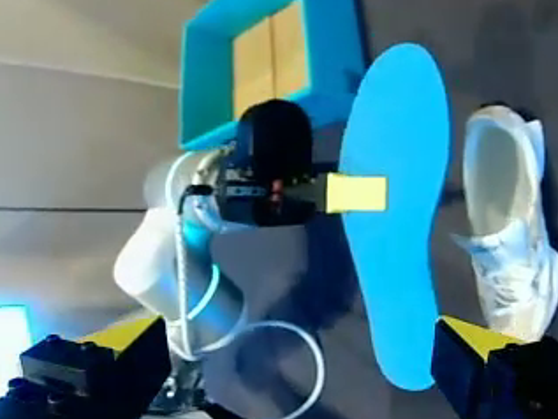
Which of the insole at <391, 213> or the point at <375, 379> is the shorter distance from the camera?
insole at <391, 213>
